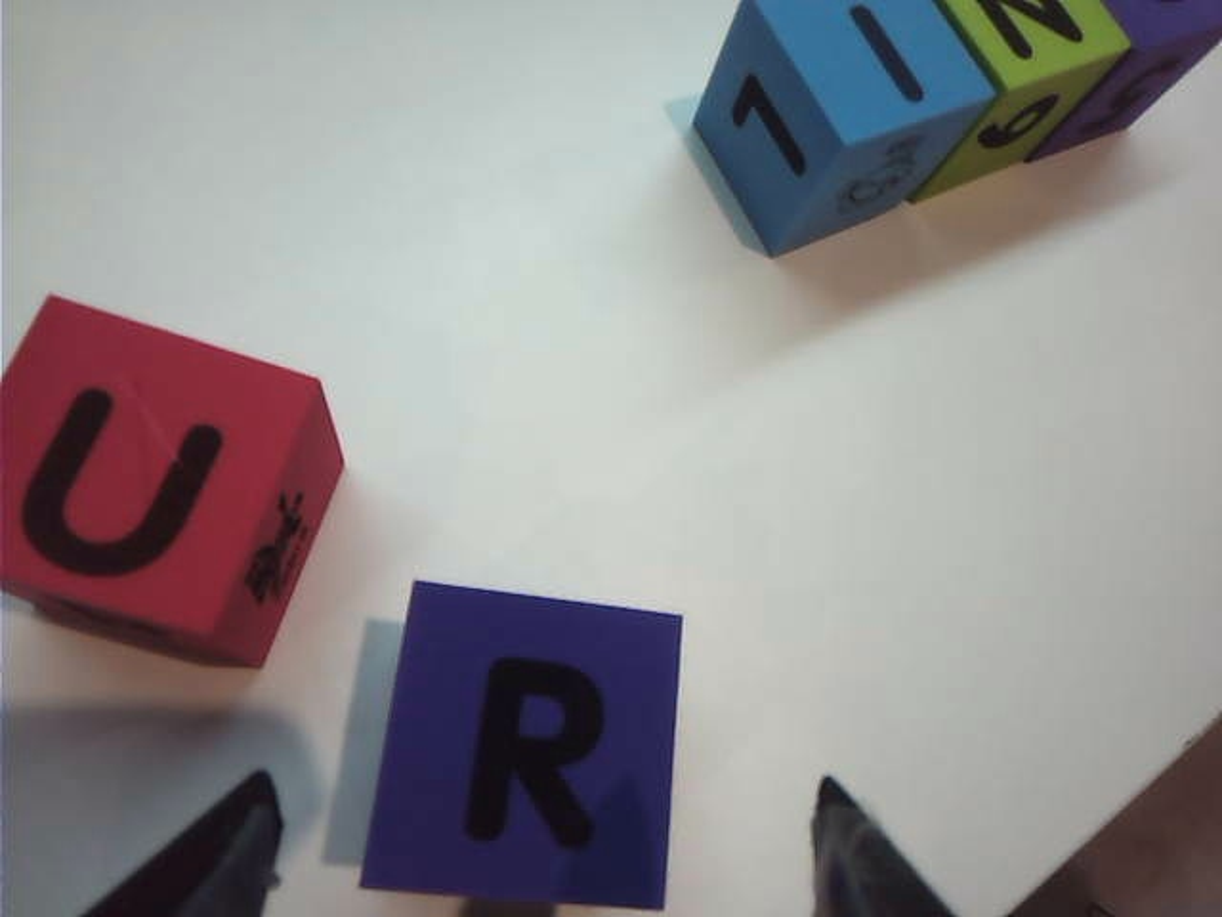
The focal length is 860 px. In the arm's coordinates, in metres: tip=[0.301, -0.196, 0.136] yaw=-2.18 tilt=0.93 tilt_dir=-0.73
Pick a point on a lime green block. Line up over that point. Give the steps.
Lime green block: pixel (1045, 52)
Where the gripper would land: (518, 818)
Error right in the image ≈ 0.129 m
Error up in the image ≈ 0.195 m
Image right, in the arm's axes = (cos(yaw), sin(yaw)) = (cos(-2.18), sin(-2.18)) = (-0.572, -0.820)
Image up, in the arm's axes = (-sin(yaw), cos(yaw)) = (0.820, -0.572)
Move = error right × image right + error up × image up = 0.129 × (-0.572, -0.820) + 0.195 × (0.820, -0.572) = (0.086, -0.217) m
Goal = tip + move = (0.301, -0.196) + (0.086, -0.217) = (0.387, -0.413) m
Distance to move = √(0.086² + (-0.217)²) = 0.233 m
Lined up before the move (within 0.02 m)? 0.233 ≥ 0.02, so no
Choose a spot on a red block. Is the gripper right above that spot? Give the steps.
Red block: pixel (172, 463)
Where the gripper would land: (518, 818)
Error right in the image ≈ -0.064 m
Error up in the image ≈ 0.057 m
Image right, in the arm's axes = (cos(yaw), sin(yaw)) = (cos(-2.18), sin(-2.18)) = (-0.572, -0.820)
Image up, in the arm's axes = (-sin(yaw), cos(yaw)) = (0.820, -0.572)
Move = error right × image right + error up × image up = -0.064 × (-0.572, -0.820) + 0.057 × (0.820, -0.572) = (0.083, 0.020) m
Goal = tip + move = (0.301, -0.196) + (0.083, 0.020) = (0.384, -0.176) m
Distance to move = √(0.083² + 0.020²) = 0.085 m
Lined up (within 0.02 m)? 0.085 ≥ 0.02, so no
